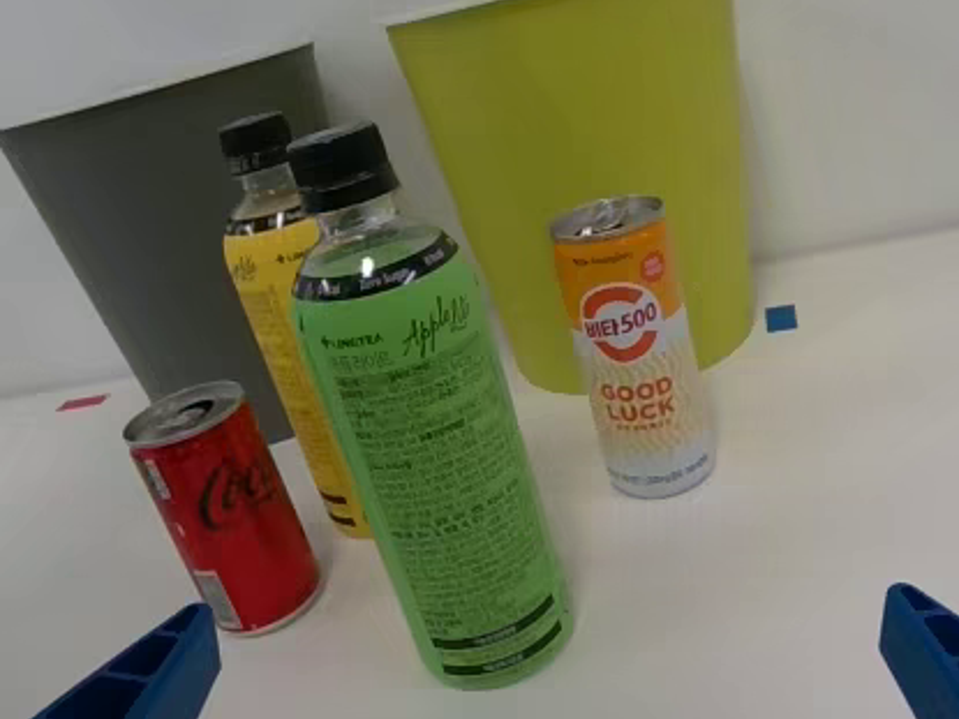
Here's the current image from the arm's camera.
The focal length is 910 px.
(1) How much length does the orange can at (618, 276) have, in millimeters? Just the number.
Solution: 138
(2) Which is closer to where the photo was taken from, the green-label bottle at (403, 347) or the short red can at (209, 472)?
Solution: green-label bottle
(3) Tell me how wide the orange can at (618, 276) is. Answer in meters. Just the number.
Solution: 0.050
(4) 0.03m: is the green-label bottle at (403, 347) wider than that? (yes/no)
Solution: Yes.
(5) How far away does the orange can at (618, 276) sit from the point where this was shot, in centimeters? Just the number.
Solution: 38.0
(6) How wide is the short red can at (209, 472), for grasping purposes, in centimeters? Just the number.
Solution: 4.9
